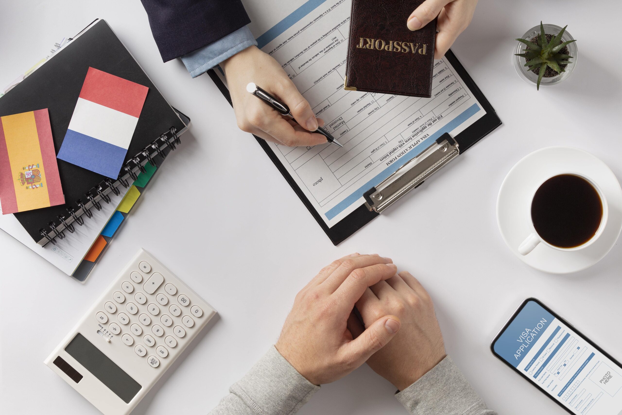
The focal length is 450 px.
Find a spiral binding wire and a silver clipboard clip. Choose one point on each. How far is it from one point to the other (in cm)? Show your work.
Spiral binding wire: at (110, 187), depth ≈ 49.9 cm
Silver clipboard clip: at (412, 173), depth ≈ 49.1 cm
Offset across the image ≈ 33.7 cm
Depth offset = 49.9 - 49.1 = 0.8 cm
Straight-line distance = sqrt(offset across the image^2 + depth offset^2) = sqrt(33.7^2 + 0.8^2) = 33.7 cm
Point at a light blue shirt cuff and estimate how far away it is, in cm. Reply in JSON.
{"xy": [218, 51], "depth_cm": 47.3}
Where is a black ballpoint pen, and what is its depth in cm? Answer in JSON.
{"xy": [285, 109], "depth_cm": 45.2}
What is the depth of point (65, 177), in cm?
49.4
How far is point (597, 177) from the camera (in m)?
0.47
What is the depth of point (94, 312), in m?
0.51
